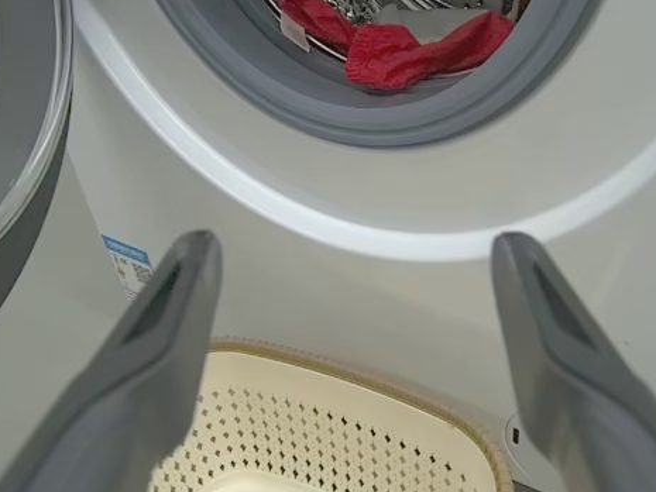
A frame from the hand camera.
From the camera's viewpoint, is the point at x=529, y=79 closer in than the point at x=232, y=164? Return a boolean.
true
How far is the point at x=491, y=401 from where the picture was taken?
50.2 cm
How far is it from the point at x=189, y=124 over to the point at x=65, y=251?
44.1 cm
Determine whether the point at x=330, y=317 is positioned at a distance of less than 40 cm from the camera. Return a boolean.
false
I'd like the distance from the camera to the point at x=319, y=371.
52.0 cm
Checking: how far is the point at x=65, y=251 from my camera right now?
89.0 cm
Tell me how far into the scene the point at x=189, y=124 sits, measured from the camera.
52.9 cm
